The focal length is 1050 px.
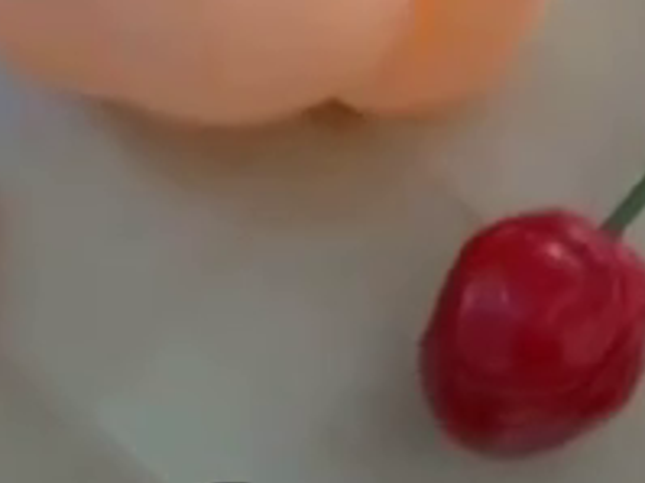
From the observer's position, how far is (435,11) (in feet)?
0.349

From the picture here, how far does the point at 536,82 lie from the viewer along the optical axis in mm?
128

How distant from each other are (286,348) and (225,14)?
0.042 meters

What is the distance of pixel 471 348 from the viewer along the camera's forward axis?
0.108 m

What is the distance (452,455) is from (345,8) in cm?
5.1

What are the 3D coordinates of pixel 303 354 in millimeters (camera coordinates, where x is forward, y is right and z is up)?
(124, -2, -13)

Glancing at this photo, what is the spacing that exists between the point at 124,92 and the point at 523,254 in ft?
0.139

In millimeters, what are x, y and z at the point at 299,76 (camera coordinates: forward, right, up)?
(104, -2, 16)

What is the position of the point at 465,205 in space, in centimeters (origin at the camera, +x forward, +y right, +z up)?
(12.6, 1.7, 0.4)

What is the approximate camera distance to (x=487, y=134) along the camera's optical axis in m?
0.127

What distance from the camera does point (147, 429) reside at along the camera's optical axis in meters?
0.124

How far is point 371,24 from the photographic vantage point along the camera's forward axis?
10.3 cm

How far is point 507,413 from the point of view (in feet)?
0.354

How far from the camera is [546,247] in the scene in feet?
0.353

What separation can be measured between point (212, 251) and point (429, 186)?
27 millimetres

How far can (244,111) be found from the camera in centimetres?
10.5
